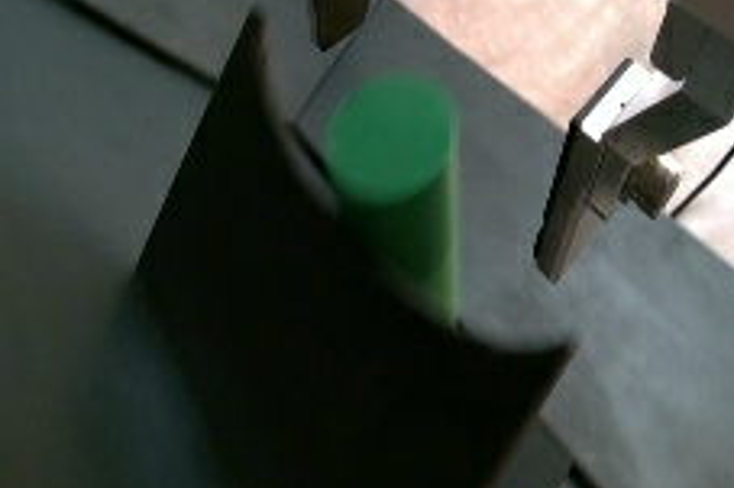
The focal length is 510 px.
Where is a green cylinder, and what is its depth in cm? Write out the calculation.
Position in the image: (392, 147)
Endpoints: (341, 198), (457, 198)
Apparent size = 457 - 341 = 116 px
Actual size ≈ 3.0 cm
Depth = focal length · actual size / apparent size = 510 · 3.0 / 116 = 13.2 cm
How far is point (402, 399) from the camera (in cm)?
10.9
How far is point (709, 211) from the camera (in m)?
0.486
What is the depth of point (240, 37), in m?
0.154
